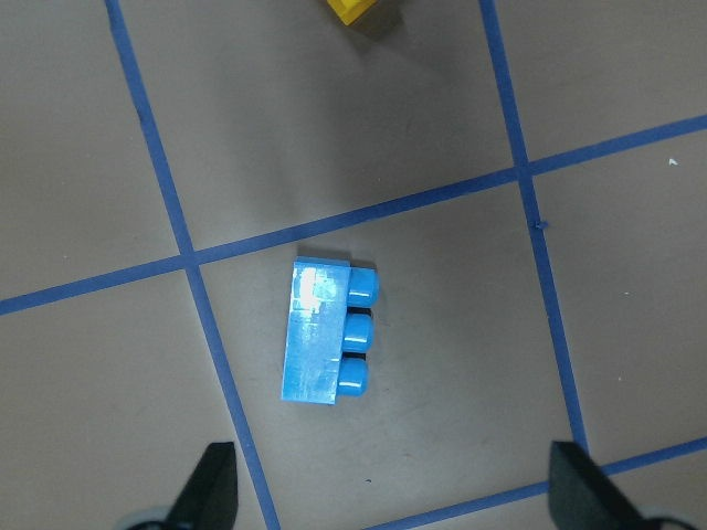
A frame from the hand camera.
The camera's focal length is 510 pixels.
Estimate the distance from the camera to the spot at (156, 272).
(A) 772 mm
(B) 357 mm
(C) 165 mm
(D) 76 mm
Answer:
B
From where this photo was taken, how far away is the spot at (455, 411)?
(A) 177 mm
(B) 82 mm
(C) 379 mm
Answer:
C
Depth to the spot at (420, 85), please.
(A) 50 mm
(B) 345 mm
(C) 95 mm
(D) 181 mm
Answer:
B
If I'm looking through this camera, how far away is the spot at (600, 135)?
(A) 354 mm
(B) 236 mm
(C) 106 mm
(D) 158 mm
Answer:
A
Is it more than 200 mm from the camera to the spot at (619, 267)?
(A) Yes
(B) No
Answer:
A
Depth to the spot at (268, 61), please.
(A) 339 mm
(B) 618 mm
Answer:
A
